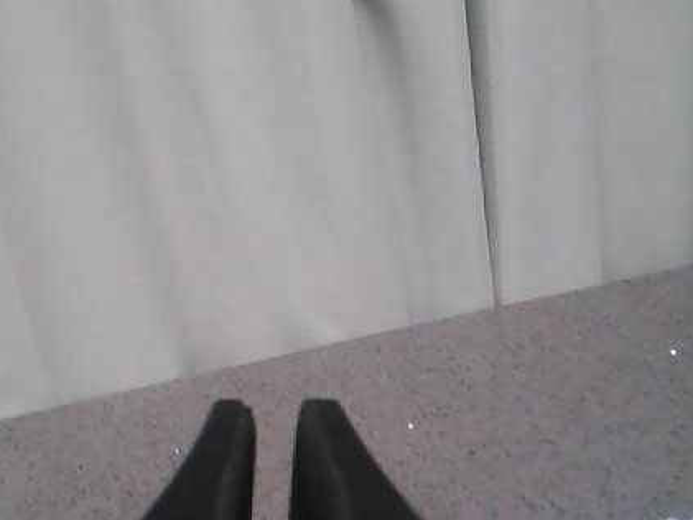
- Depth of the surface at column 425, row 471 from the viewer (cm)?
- 50.9 centimeters
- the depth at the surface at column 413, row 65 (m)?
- 0.567 meters
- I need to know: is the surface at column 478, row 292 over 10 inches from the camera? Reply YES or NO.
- YES
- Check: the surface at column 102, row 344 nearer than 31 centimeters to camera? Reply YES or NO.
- NO
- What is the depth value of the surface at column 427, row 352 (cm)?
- 62.4 centimeters
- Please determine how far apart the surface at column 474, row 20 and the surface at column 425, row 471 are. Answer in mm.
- 307 millimeters
